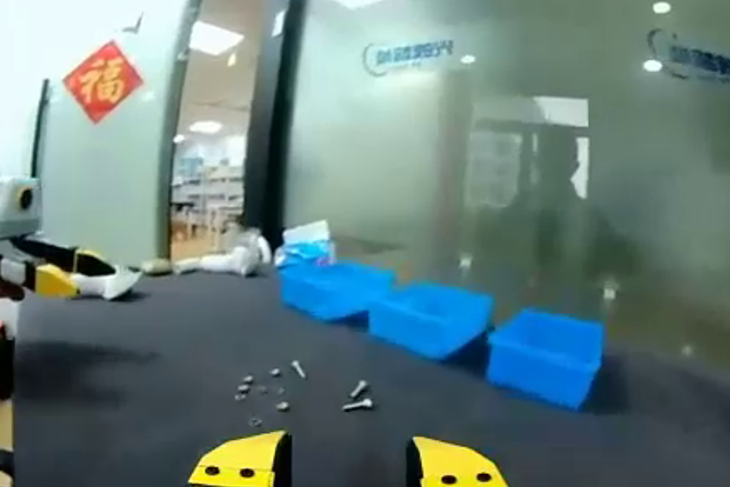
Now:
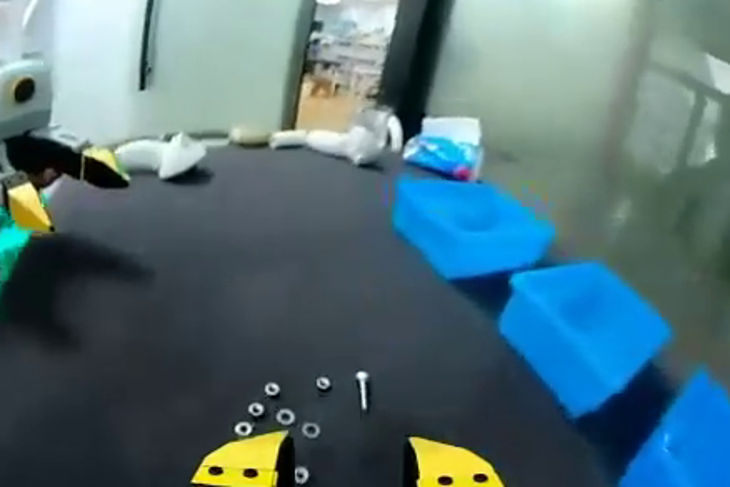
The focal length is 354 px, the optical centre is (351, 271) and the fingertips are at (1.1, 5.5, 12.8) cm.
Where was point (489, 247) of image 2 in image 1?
[355, 289]
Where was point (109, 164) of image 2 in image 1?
[98, 258]
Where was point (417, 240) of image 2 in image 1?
[303, 305]
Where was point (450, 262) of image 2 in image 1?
[330, 309]
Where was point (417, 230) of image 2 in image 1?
[302, 298]
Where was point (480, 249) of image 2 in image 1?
[349, 292]
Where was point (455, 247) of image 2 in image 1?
[331, 297]
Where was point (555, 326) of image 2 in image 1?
[415, 315]
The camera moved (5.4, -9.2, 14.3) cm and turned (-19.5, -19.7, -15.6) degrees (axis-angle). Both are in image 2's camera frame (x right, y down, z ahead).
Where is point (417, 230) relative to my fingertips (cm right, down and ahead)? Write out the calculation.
Same point in image 1: (302, 298)
Lens distortion: small
With the camera's turn undone = (302, 298) rotated by (19.5, 19.7, 15.6) degrees = (437, 177)
Shift in y = 177 − 230 = -53 px
Pixels from centre = 177 − 271 = -94 px
Depth = (focal length × move down − pixels from centre × move ahead) ÷ shift = (354 × (-9.2) − (-94) × 14.3) ÷ (-53) = (-3256.8 − (-1344.2)) ÷ (-53) = -1912.6 ÷ (-53) = 36.1 cm
Right of the camera ≈ 6.9 cm
Down from the camera ≈ -4.3 cm
Offset = (right, down, depth) − fingertips = (6.9, -4.3, 36.1) − (1.1, 5.5, 12.8) = (5.8, -9.8, 23.3) cm
Between the fingers? no
